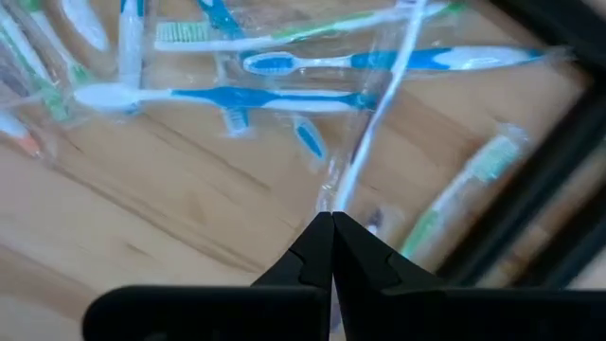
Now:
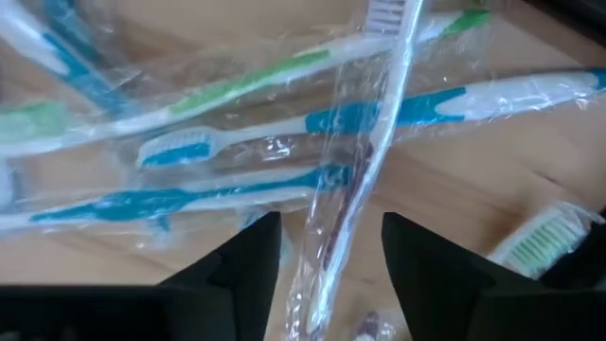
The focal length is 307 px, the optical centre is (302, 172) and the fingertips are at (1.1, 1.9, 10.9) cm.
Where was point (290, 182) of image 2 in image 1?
[335, 98]
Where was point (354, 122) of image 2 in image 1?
[381, 63]
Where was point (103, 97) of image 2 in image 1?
[229, 23]
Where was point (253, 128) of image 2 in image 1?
[316, 59]
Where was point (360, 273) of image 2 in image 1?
[370, 182]
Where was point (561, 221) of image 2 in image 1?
[506, 144]
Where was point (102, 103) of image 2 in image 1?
[227, 27]
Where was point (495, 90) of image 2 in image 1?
[469, 52]
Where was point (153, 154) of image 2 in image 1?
[255, 63]
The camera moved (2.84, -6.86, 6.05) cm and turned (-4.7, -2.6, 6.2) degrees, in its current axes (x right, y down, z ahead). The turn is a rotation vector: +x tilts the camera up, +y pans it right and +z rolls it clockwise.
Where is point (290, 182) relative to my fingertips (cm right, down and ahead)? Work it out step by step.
Match in image 1: (335, 98)
Lens distortion: small
Corrected for the turn = (335, 98) rotated by (4.7, 2.6, -6.2) degrees = (340, 66)
Parallax in y = 66 - 182 = -116 px
Pixels from centre = 66 - 172 = -106 px
Depth = (focal length * move down - pixels from centre * move ahead) / parallax = (307 * (-6.86) - (-106) * 6.05) / (-116) = (-2106.02 - (-641.3)) / (-116) = -1464.72 / (-116) = 12.6 cm
Right of the camera = (x - centre x) * depth / focal length = (290 - 302) * 12.6 / 307 = -0.5 cm
Down from the camera = (y - centre y) * depth / focal length = (182 - 172) * 12.6 / 307 = 0.4 cm
From the fingertips = (right, down, depth) - fingertips = (-0.5, 0.4, 12.6) - (1.1, 1.9, 10.9) = (-1.6, -1.5, 1.7) cm
Is that point where the fingertips would close? no
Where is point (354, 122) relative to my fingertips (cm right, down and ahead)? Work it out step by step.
Match in image 1: (381, 63)
Lens distortion: small
Corrected for the turn = (381, 63) rotated by (4.7, 2.6, -6.2) degrees = (385, 23)
Parallax in y = 23 - 122 = -99 px
Pixels from centre = 23 - 172 = -149 px
Depth = (focal length * move down - pixels from centre * move ahead) / parallax = (307 * (-6.86) - (-149) * 6.05) / (-99) = (-2106.02 - (-901.45)) / (-99) = -1204.57 / (-99) = 12.2 cm
Right of the camera = (x - centre x) * depth / focal length = (354 - 302) * 12.2 / 307 = 2.1 cm
Down from the camera = (y - centre y) * depth / focal length = (122 - 172) * 12.2 / 307 = -2.0 cm
From the fingertips = (right, down, depth) - fingertips = (2.1, -2.0, 12.2) - (1.1, 1.9, 10.9) = (1.0, -3.9, 1.3) cm
Is that point where the fingertips would close? no
